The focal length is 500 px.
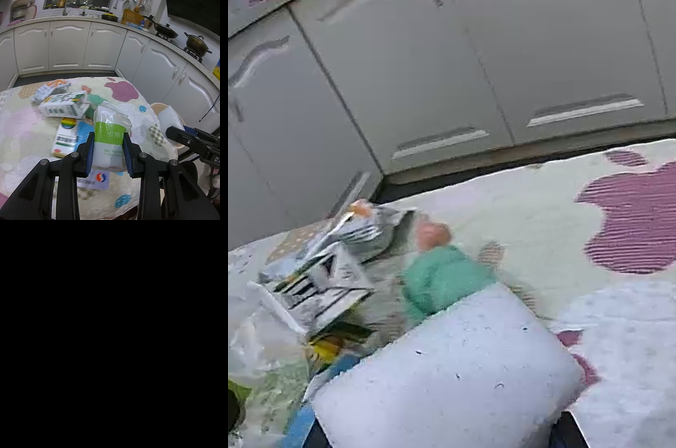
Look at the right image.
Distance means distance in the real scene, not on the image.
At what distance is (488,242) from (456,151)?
3.901ft

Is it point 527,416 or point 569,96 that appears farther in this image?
point 569,96

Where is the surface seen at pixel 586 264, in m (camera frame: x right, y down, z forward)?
(0.085, 0.024, 0.309)

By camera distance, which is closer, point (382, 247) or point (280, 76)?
point (382, 247)

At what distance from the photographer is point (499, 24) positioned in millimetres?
1243

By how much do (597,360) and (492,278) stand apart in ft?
0.240

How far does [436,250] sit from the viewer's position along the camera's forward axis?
30.0 cm

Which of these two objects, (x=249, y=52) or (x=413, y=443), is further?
(x=249, y=52)

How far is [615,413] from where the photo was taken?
21.8 centimetres

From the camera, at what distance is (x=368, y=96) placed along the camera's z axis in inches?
58.35

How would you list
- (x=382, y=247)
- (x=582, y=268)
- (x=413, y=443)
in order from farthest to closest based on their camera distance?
(x=382, y=247) → (x=582, y=268) → (x=413, y=443)

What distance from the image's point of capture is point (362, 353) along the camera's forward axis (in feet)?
0.915

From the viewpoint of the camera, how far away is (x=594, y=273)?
0.979 ft

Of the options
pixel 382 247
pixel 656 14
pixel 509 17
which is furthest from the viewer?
pixel 509 17

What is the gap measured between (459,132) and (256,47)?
0.640m

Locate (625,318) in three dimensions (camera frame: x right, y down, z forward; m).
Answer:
(0.095, 0.050, 0.261)

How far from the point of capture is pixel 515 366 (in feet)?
0.349

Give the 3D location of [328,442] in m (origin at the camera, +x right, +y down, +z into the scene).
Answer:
(-0.026, 0.046, 0.097)

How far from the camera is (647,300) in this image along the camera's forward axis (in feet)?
0.865

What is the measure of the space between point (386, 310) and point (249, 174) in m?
0.909

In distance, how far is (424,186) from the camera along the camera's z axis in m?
1.583

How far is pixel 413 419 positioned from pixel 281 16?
1447mm

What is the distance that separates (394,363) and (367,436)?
1.8 centimetres
